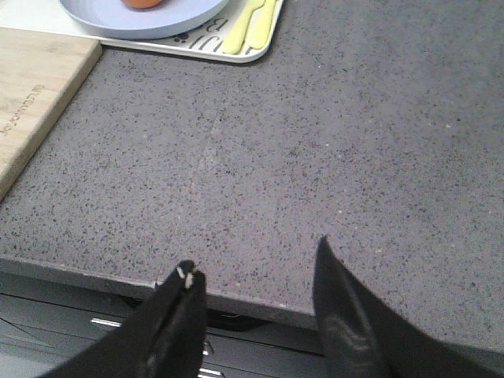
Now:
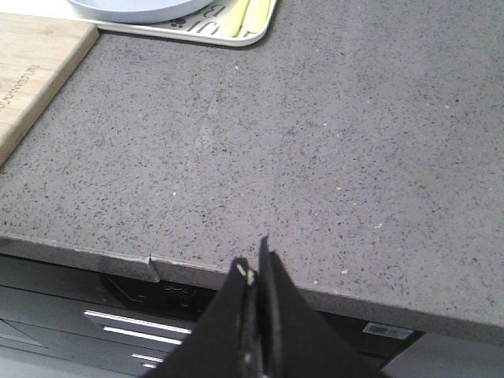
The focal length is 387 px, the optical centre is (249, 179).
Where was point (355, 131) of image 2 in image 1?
[357, 151]
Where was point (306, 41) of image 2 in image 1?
[308, 56]
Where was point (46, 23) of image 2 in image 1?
[50, 39]
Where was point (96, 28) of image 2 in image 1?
[100, 45]
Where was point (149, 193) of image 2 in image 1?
[154, 216]
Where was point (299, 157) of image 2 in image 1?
[301, 178]
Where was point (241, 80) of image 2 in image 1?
[244, 98]
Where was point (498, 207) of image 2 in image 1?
[497, 231]
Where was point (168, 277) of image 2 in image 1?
hidden
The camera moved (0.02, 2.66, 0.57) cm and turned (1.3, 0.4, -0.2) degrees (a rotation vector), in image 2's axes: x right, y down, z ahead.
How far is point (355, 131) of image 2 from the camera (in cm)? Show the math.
Same point in image 1: (357, 151)
Lens distortion: small
Without the rotation = (357, 151) rotated by (-1.3, -0.4, 0.2) degrees = (354, 160)
Parallax in y = 160 - 131 = 29 px
Pixels from centre = 160 - 179 = -19 px
Depth = (focal length * move down - pixels from centre * move ahead) / parallax = (387 * 2.66 - (-19) * 0.57) / 29 = (1029.42 - (-10.83)) / 29 = 1040.25 / 29 = 35.9 cm
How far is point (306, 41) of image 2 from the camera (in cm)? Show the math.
Same point in image 1: (308, 56)
Lens distortion: small
Without the rotation = (308, 56) rotated by (-1.3, -0.4, 0.2) degrees = (305, 66)
Parallax in y = 66 - 41 = 25 px
Pixels from centre = 66 - 179 = -113 px
Depth = (focal length * move down - pixels from centre * move ahead) / parallax = (387 * 2.66 - (-113) * 0.57) / 25 = (1029.42 - (-64.41)) / 25 = 1093.83 / 25 = 43.8 cm
